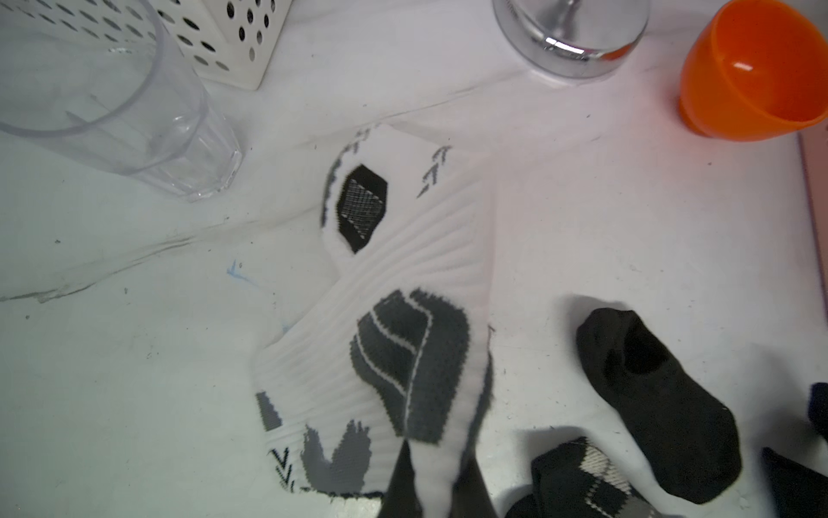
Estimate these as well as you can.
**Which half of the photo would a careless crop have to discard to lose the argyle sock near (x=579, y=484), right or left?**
right

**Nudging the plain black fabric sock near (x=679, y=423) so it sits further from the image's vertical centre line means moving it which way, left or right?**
right

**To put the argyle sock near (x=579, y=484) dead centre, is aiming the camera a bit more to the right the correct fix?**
yes

